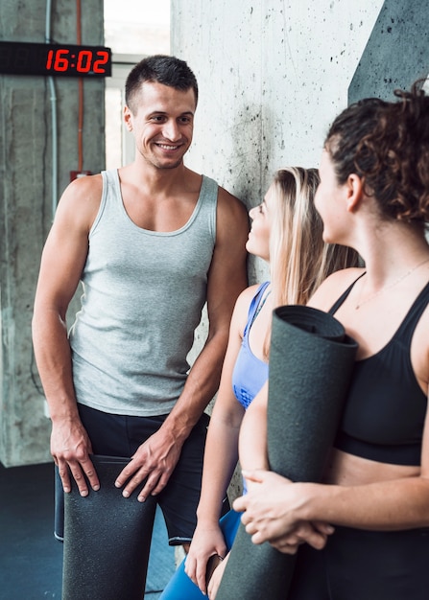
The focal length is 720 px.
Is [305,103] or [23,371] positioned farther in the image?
[23,371]

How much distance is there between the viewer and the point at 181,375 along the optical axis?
204cm

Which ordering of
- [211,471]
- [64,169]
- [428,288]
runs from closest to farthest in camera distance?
1. [428,288]
2. [211,471]
3. [64,169]

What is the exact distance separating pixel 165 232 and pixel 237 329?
0.44 m

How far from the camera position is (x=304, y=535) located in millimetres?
1027

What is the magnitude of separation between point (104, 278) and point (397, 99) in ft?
3.07

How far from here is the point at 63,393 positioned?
6.51 ft

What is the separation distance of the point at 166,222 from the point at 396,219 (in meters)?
1.01

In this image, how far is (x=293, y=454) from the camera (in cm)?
105

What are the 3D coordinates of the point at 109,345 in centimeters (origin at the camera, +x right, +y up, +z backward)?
(-29, -13, -198)

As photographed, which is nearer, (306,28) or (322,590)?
(322,590)

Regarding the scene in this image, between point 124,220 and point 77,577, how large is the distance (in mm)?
968

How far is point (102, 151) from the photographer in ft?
13.0

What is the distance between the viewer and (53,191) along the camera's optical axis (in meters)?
3.89

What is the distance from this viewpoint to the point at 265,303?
1.57 meters

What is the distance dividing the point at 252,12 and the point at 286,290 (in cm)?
95

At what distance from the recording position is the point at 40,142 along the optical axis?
3.85m

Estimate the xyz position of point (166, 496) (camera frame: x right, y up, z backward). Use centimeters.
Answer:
(-13, -54, -198)

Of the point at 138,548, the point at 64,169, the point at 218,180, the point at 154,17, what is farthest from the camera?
the point at 154,17

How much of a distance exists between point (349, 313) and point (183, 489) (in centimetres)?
101

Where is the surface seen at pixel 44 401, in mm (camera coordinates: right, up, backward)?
(-946, -564, -4012)

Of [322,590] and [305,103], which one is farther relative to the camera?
[305,103]

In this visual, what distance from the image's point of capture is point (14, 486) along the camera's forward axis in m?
3.72
